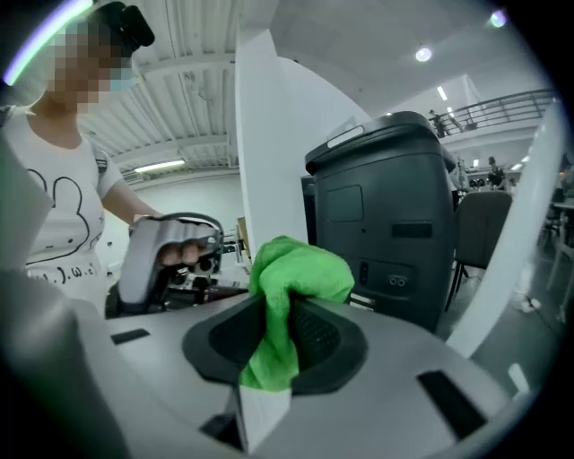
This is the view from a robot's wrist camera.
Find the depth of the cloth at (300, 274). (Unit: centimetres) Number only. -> 9.9
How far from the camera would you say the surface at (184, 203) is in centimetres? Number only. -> 296.9
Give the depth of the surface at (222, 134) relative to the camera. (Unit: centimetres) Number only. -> 227.9
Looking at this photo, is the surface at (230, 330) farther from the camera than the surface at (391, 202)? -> No.
